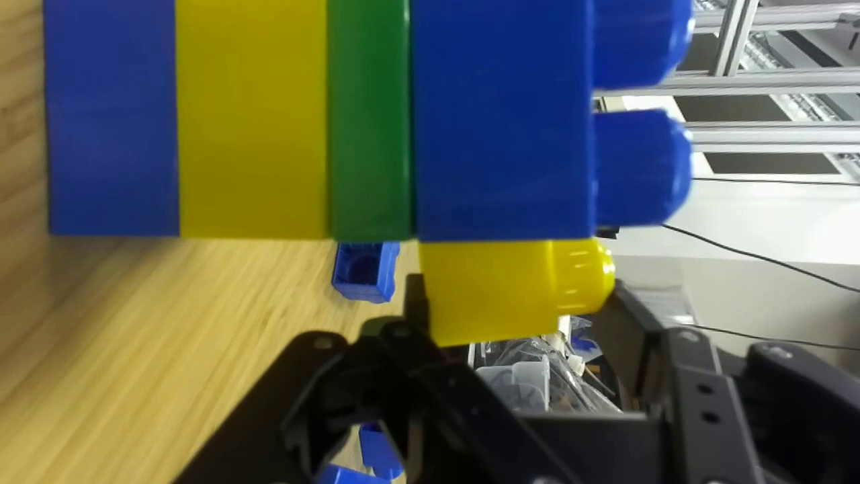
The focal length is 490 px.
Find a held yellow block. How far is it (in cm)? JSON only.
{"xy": [490, 290], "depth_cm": 14.1}
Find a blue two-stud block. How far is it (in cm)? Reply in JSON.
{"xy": [504, 121], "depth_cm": 10.9}
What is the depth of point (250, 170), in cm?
12.1
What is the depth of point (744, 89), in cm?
108.4
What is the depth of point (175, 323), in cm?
18.3
